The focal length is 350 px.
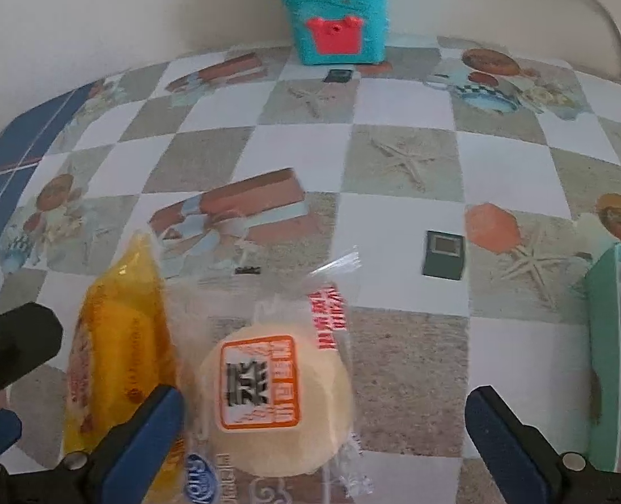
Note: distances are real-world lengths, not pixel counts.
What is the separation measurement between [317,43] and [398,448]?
0.276 metres

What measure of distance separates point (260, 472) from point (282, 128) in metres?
0.200

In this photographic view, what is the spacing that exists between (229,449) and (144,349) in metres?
0.050

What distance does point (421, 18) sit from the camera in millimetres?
265

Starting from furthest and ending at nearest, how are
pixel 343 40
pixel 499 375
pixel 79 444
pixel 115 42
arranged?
1. pixel 115 42
2. pixel 343 40
3. pixel 499 375
4. pixel 79 444

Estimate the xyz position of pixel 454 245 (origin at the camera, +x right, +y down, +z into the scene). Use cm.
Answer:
(7.0, -0.4, 16.0)

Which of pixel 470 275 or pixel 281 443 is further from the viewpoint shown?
pixel 470 275

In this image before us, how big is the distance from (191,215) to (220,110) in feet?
0.342

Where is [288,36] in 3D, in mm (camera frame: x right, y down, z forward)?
(-23, -219, 303)

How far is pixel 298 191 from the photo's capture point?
7.56 inches

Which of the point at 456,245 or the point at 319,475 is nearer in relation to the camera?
the point at 319,475

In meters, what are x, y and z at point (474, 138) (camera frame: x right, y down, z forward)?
(0.103, -0.074, 0.197)

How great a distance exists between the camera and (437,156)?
0.630ft

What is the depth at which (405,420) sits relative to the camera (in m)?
0.124

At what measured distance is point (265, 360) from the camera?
0.346 feet

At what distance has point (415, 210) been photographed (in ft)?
0.571

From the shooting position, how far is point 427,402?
126 mm

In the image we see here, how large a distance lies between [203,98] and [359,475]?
287 mm

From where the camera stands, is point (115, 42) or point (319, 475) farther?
point (115, 42)

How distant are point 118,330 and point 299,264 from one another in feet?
0.290

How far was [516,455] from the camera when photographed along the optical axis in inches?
2.55

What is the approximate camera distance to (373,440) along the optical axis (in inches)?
4.81

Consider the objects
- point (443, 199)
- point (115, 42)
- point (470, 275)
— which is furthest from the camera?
point (115, 42)
